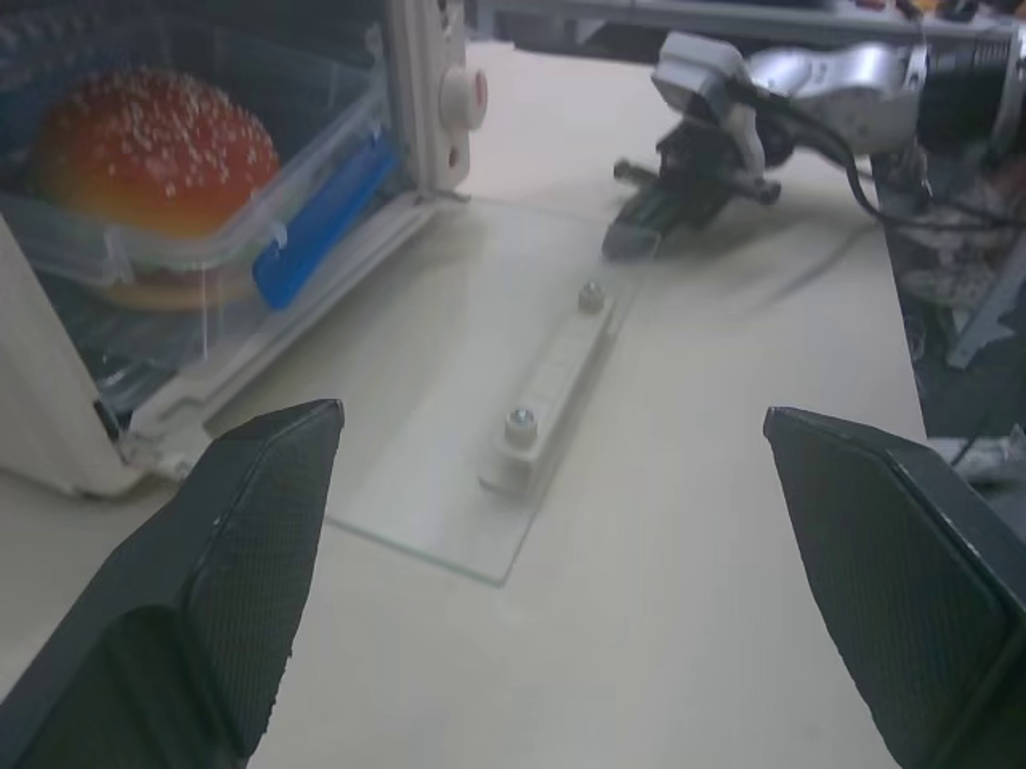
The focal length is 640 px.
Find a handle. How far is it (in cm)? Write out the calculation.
Pixel: (329, 215)
Edges: (306, 204), (344, 234)
Size in the image = √((344 - 306)² + (234 - 204)²) = 48 px
True size ≈ 2.2 cm
Distance from the camera = focal length · true size / size in the image = 640 · 2.2 / 48 = 29.3 cm
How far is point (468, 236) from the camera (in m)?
0.401
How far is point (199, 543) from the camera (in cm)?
6.1
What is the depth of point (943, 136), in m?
0.371
